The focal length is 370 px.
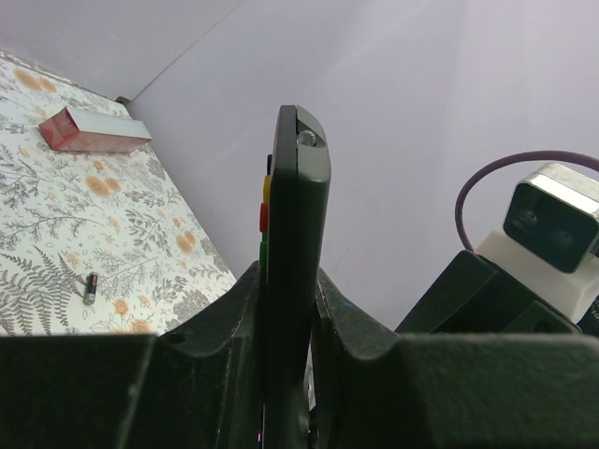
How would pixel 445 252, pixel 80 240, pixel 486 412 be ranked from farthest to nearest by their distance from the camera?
pixel 445 252 → pixel 80 240 → pixel 486 412

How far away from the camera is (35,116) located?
0.529 metres

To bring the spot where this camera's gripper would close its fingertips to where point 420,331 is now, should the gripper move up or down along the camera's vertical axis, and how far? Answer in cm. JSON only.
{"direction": "down", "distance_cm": 3.5}

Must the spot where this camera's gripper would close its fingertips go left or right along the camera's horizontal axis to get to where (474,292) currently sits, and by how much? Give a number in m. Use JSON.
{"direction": "right", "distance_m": 0.094}

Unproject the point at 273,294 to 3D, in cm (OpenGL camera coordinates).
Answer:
(-0.4, -1.6, -8.8)

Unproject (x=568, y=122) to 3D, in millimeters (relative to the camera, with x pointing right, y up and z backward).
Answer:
(508, 195, -666)

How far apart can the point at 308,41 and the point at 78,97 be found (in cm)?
46.5

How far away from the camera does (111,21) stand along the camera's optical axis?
647 mm

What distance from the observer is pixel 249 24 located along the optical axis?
0.795 metres

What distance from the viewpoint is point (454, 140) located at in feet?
2.345

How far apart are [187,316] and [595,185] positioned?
51.8cm

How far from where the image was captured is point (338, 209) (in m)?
0.777

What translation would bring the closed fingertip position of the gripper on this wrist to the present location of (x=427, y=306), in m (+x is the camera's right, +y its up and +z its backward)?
(0.072, -0.023, -0.043)

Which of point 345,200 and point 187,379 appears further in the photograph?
point 345,200

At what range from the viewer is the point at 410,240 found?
2.456ft

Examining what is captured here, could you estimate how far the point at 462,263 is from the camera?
0.194m

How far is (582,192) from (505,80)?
0.639 m

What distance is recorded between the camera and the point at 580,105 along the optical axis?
2.166 ft

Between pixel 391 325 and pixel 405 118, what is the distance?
427 millimetres

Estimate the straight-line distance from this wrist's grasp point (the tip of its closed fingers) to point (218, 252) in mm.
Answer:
712

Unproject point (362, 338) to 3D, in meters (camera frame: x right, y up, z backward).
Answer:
(0.015, -0.023, -0.076)

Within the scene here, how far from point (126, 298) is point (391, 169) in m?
0.542

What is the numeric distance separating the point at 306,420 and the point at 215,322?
48mm

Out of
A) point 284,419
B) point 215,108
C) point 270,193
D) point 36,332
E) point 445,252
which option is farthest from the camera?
point 215,108

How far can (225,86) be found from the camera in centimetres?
81.6

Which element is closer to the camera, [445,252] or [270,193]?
[270,193]

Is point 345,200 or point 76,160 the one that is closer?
point 76,160
